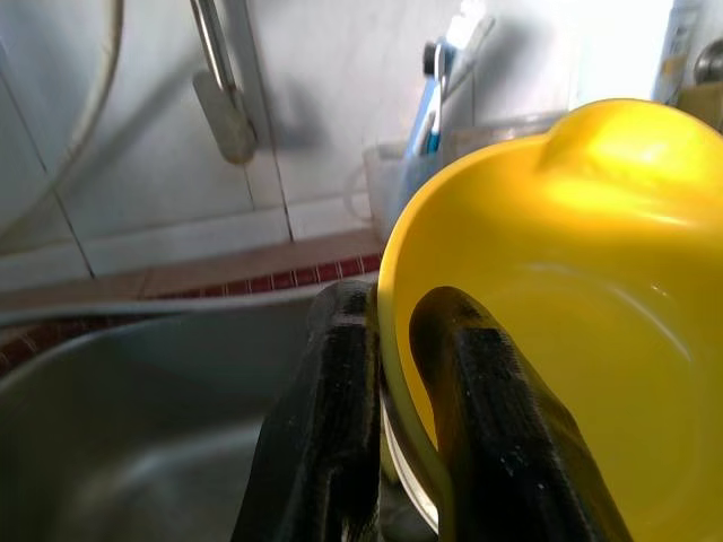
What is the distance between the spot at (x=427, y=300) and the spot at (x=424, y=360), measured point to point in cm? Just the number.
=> 1.2
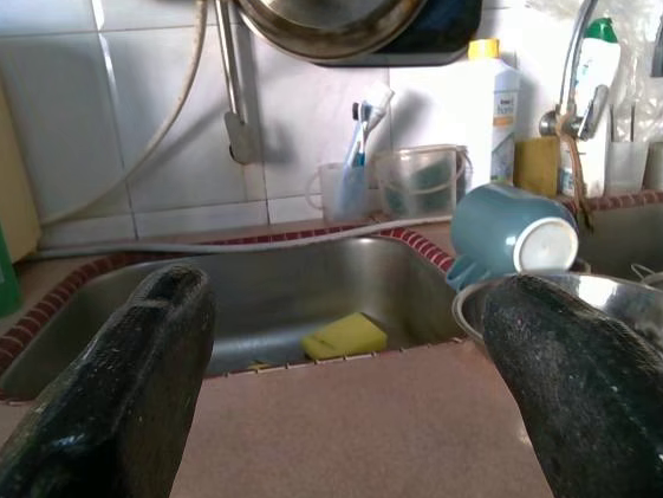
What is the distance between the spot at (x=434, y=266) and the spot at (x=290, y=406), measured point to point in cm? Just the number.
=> 28.3
